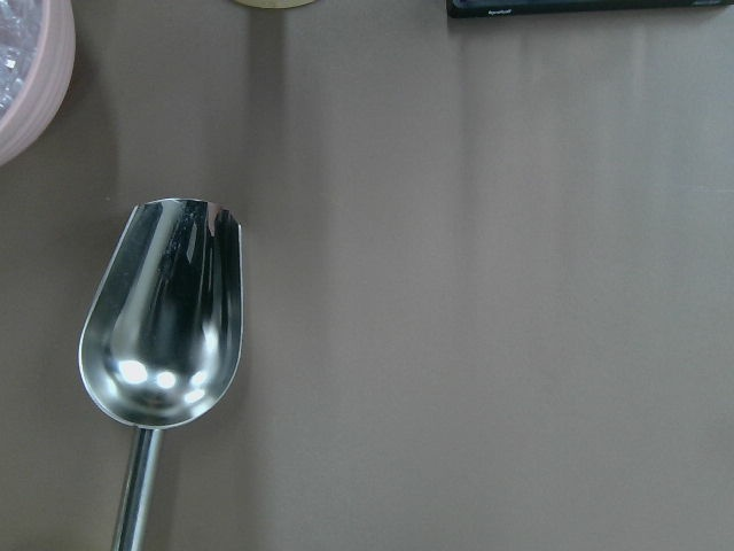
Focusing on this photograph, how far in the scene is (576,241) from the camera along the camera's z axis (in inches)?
14.91

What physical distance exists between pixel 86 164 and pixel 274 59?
0.478 feet

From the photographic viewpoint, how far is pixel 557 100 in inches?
14.70

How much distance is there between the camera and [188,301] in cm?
34.0

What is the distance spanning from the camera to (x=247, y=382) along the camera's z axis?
0.37 meters

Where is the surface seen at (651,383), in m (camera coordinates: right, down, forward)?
(0.207, 0.080, 0.387)

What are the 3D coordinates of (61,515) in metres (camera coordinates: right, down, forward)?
(-0.213, 0.168, 0.366)

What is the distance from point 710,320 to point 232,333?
0.34 meters

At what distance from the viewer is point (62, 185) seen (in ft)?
1.17

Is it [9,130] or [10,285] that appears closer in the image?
[9,130]

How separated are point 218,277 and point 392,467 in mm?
181

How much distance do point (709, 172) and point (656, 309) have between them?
0.11 m

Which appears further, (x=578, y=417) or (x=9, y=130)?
(x=578, y=417)

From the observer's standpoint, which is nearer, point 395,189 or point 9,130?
point 9,130

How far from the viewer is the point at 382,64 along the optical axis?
1.199ft

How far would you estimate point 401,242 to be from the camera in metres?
0.37

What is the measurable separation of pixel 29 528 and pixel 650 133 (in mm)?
517

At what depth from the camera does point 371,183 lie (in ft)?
1.21

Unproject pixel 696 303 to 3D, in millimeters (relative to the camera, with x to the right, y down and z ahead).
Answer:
(239, 22, 386)

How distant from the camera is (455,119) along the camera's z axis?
0.37 m
